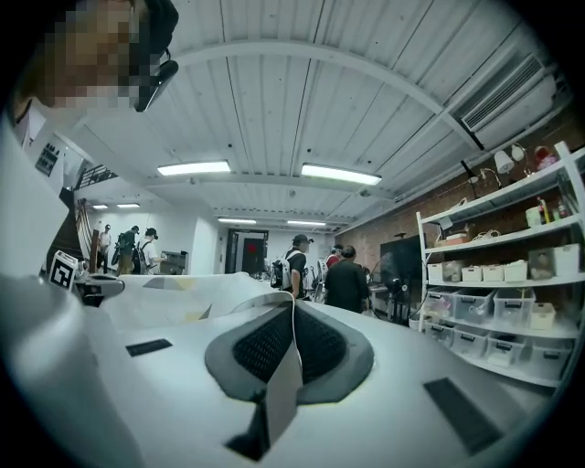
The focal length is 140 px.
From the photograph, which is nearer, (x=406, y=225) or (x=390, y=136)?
(x=390, y=136)

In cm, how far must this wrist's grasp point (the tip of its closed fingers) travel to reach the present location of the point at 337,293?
182.8

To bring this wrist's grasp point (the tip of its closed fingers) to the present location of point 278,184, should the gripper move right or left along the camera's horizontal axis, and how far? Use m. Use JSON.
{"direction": "left", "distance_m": 0.251}

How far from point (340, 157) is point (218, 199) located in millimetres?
3396

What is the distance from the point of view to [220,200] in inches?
146.75

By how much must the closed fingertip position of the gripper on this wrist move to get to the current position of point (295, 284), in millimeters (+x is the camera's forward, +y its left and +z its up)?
(1459, -50, -528)

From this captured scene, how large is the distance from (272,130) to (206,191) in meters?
2.55

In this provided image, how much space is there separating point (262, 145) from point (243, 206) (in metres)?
2.59

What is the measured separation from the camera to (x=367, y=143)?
1.61 metres

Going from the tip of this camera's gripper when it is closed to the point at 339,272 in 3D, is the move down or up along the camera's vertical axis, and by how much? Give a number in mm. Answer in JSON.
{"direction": "down", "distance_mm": 444}

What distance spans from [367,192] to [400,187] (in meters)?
1.15

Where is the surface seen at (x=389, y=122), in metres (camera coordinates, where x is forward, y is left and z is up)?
(1.196, -1.207, 1.390)

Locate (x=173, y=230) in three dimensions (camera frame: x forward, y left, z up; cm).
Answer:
(332.3, 350.7, 13.8)

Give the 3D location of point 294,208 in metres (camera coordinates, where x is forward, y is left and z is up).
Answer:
(4.282, -0.087, 0.838)

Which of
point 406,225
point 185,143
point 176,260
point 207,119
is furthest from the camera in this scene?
point 176,260

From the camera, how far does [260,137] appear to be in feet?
5.44

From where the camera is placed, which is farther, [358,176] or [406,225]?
[406,225]

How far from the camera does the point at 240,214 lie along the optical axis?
4404 millimetres

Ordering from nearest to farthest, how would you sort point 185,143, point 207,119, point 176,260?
point 207,119 < point 185,143 < point 176,260

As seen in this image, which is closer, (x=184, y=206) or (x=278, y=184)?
(x=278, y=184)

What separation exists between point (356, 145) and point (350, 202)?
2.09 m

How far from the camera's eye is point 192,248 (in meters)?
3.33

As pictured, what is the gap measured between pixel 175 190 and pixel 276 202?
2.84 m

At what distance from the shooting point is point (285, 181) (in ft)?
8.25

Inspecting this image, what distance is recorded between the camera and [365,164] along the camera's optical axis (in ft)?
6.72

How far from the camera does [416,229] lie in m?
2.21

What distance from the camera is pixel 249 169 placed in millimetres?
2355
